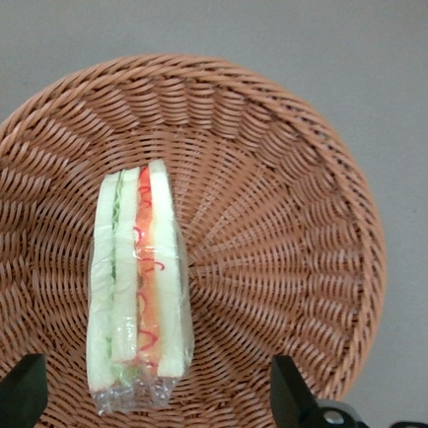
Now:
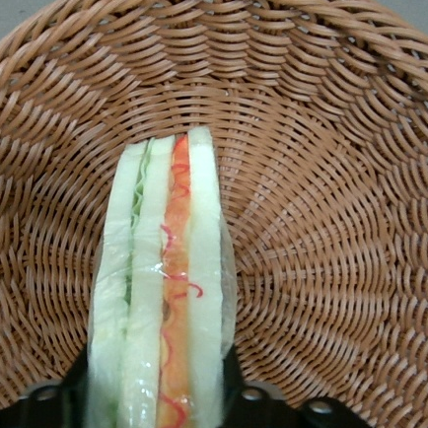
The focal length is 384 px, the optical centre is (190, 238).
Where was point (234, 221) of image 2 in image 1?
[186, 226]
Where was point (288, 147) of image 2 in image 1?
[221, 171]
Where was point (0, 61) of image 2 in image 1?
[17, 123]
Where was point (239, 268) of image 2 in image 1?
[192, 260]
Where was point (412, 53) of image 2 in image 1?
[291, 108]
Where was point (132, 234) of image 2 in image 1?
[114, 234]
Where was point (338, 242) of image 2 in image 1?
[263, 237]
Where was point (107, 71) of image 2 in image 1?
[89, 124]
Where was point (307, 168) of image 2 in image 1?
[236, 185]
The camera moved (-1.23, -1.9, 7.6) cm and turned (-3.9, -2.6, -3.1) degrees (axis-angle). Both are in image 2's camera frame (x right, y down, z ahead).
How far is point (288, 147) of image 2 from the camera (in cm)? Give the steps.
Match in image 1: (221, 171)
Lens distortion: small
With the camera's turn undone = (221, 171) rotated by (3.9, 2.6, 3.1) degrees = (244, 146)
Shift in x = 244 − 288 = -44 px
Pixels from centre = 244 − 190 = 54 px
Depth = (focal length × move right − pixels from centre × move ahead) / shift = (384 × (-1.23) − 54 × 7.6) / (-44) = (-472.32 − 410.4) / (-44) = -882.72 / (-44) = 20.1 cm
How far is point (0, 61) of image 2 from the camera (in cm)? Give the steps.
Match in image 1: (17, 123)
Lens distortion: small
With the camera's turn undone = (17, 123) rotated by (3.9, 2.6, 3.1) degrees = (41, 88)
Shift in x = 41 − 0 = 41 px
Pixels from centre = 41 − 190 = -149 px
Depth = (focal length × move right − pixels from centre × move ahead) / shift = (384 × (-1.23) − (-149) × 7.6) / 41 = (-472.32 − (-1132.4)) / 41 = 660.08 / 41 = 16.1 cm
